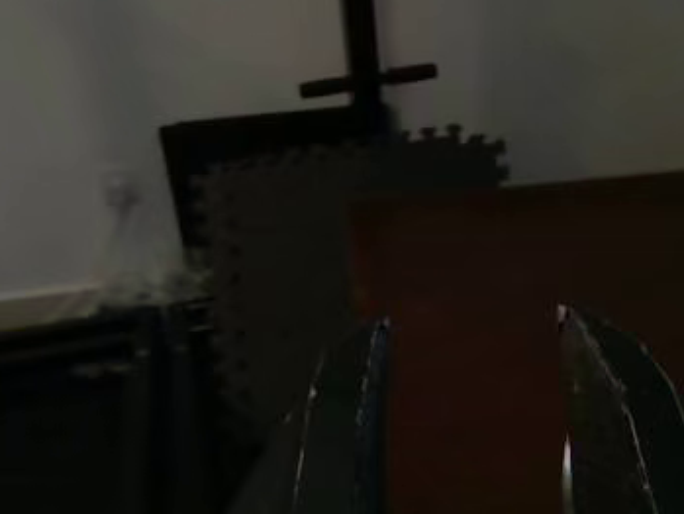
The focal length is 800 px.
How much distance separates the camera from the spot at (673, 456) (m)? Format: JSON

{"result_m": 0.08}

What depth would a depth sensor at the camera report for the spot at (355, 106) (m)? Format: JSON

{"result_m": 1.35}

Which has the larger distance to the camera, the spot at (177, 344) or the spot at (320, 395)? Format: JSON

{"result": "spot at (177, 344)"}

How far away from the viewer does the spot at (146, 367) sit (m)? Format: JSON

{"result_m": 1.32}

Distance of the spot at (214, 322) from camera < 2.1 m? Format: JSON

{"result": true}

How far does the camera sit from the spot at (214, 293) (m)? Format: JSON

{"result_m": 1.33}

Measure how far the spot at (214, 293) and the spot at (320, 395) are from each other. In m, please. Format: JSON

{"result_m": 1.25}

